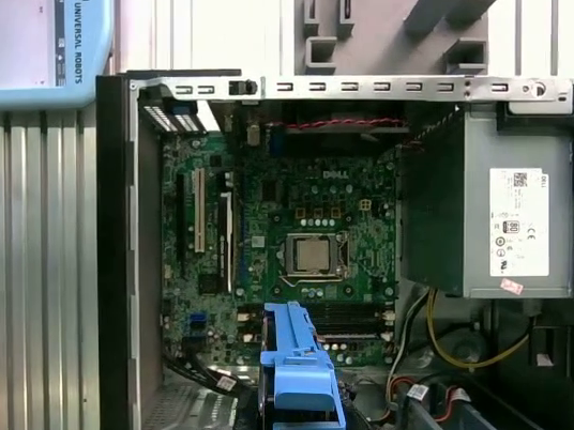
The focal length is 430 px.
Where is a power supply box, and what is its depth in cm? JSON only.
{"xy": [504, 208], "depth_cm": 30.2}
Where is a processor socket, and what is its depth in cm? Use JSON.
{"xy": [315, 255], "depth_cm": 43.9}
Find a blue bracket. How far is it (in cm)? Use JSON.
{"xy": [301, 388], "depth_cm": 12.6}
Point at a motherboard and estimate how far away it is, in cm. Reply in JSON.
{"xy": [301, 212], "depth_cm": 43.9}
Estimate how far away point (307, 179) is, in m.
0.442
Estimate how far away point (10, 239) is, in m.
0.462
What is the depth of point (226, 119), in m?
0.374
